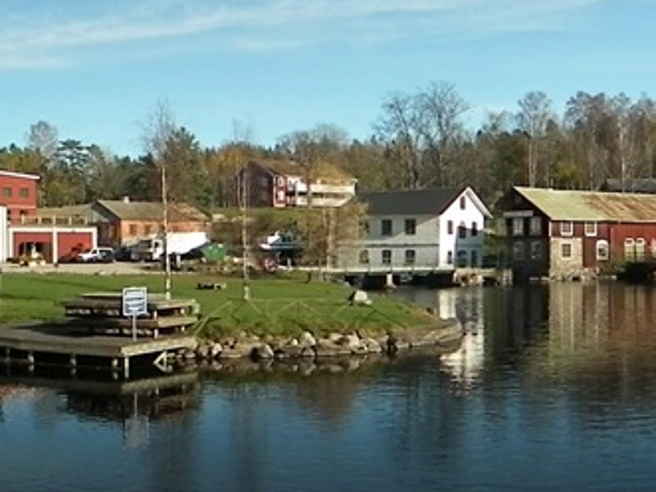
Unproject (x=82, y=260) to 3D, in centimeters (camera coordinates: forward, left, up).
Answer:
(6604, 1231, -75)

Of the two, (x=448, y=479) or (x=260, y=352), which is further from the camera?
(x=260, y=352)

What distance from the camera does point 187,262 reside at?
60721 millimetres

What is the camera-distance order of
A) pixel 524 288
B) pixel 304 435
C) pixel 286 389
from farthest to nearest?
pixel 524 288, pixel 286 389, pixel 304 435

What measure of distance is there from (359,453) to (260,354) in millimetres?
10832

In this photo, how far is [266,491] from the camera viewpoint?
14898mm

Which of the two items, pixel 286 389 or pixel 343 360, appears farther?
pixel 343 360

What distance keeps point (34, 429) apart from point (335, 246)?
4335 cm

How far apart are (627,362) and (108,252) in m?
45.8

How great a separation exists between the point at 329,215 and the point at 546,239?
475 inches

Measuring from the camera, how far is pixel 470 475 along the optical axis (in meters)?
15.6

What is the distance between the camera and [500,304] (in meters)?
47.1

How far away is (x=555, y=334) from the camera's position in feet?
110

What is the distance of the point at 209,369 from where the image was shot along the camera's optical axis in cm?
2603

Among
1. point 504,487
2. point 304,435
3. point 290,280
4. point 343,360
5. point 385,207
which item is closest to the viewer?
point 504,487

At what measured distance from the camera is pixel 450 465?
1626 centimetres

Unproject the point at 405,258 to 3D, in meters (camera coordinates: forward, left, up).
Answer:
(69.05, -4.08, -0.68)

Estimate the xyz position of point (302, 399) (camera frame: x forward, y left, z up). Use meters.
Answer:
(22.05, 0.43, -2.58)

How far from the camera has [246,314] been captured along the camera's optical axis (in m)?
29.9

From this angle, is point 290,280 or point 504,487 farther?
point 290,280

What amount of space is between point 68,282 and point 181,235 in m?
33.2

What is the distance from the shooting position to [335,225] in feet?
203

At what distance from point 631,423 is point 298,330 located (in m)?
11.2
